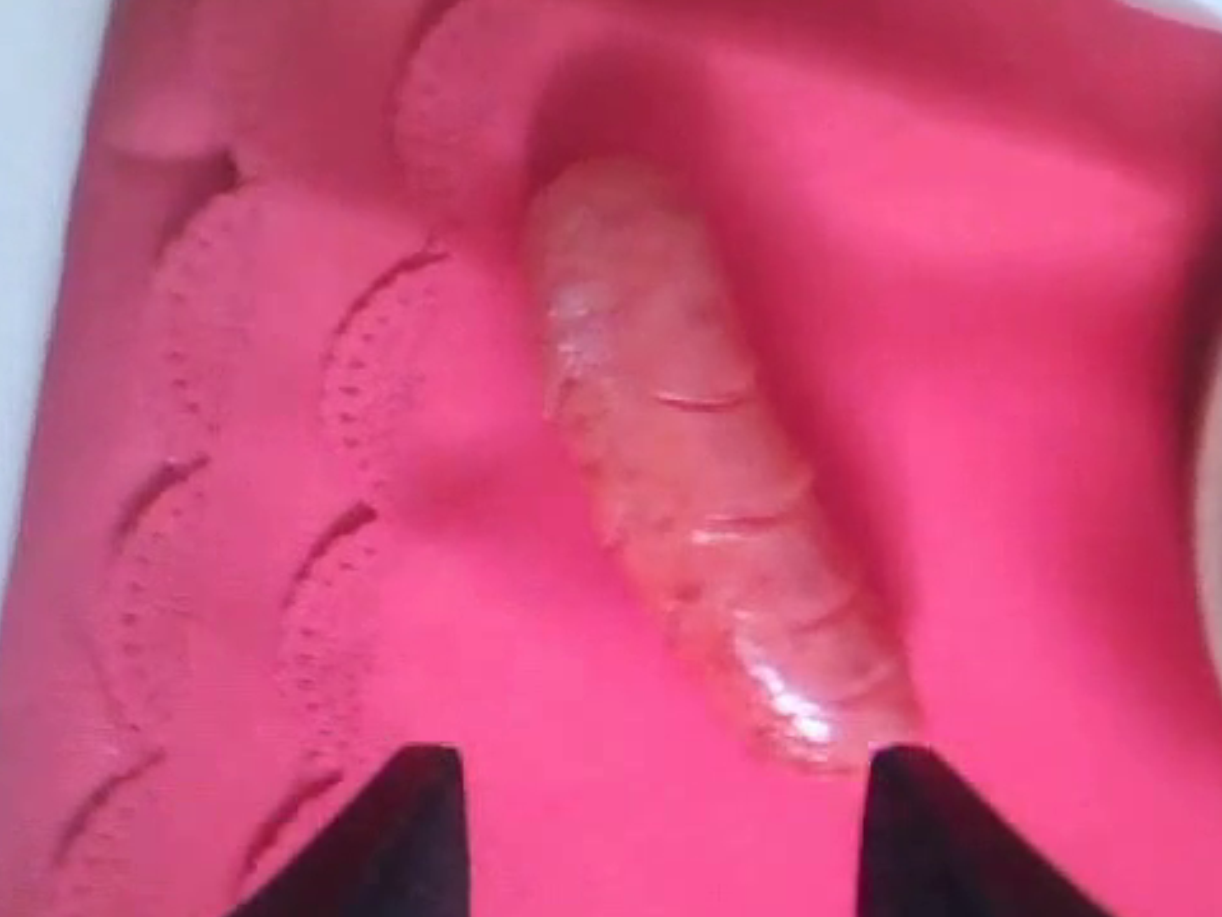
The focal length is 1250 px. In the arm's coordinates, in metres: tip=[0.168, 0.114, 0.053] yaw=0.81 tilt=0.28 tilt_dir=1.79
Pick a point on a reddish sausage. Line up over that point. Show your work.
Reddish sausage: at (688, 541)
Going straight down, the gripper lands at: (590, 660)
Gap right in the image ≈ 0.010 m
Gap up in the image ≈ 0.022 m
Image right, in the arm's axes = (cos(yaw), sin(yaw)) = (cos(0.81), sin(0.81)) = (0.689, 0.724)
Image up, in the arm's axes = (-sin(yaw), cos(yaw)) = (-0.724, 0.689)
Move = gap right · image right + gap up · image up = 0.010 · (0.689, 0.724) + 0.022 · (-0.724, 0.689) = (-0.009, 0.022) m
Goal = tip + move = (0.168, 0.114) + (-0.009, 0.022) = (0.159, 0.136) m
Length of the move = √((-0.009)² + 0.022²) = 0.024 m
Lined up to begin with (within 0.02 m)? 0.024 ≥ 0.02, so no
